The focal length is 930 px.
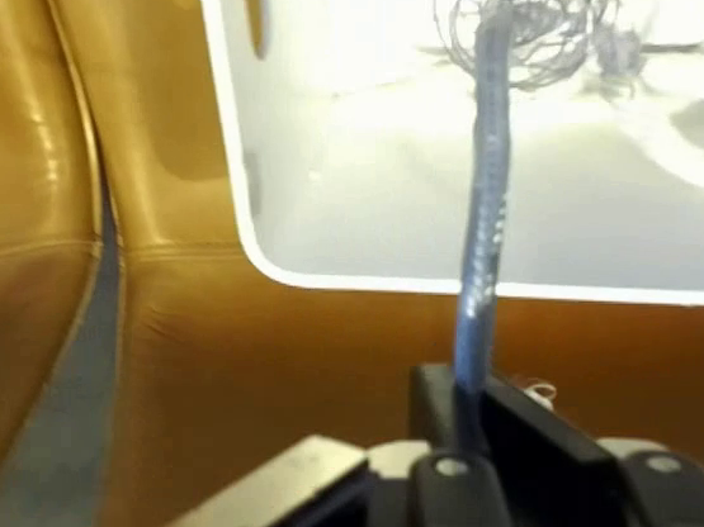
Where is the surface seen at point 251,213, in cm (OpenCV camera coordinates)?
(-4.6, -2.3, 42.8)

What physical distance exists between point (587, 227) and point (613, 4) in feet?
0.379

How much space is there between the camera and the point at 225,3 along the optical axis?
382 millimetres

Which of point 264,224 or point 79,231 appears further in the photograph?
point 79,231

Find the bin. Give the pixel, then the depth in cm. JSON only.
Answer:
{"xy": [646, 294], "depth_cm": 41.3}

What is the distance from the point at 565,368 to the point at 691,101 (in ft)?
0.504

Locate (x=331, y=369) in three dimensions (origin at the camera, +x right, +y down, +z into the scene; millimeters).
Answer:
(-12, 62, 538)

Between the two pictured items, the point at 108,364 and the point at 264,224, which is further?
the point at 108,364

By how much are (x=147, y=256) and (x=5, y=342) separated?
0.330 feet

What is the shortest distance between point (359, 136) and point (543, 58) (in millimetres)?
108

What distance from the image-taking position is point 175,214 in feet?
1.895

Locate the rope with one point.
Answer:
(488, 184)

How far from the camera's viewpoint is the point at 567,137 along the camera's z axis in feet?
1.658

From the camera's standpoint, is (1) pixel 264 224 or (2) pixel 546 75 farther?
(2) pixel 546 75

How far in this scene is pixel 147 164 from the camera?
56.8 centimetres

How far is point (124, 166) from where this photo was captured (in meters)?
0.570

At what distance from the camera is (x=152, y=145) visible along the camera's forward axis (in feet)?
1.848

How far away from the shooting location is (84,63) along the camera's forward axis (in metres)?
0.543

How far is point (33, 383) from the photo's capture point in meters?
0.515
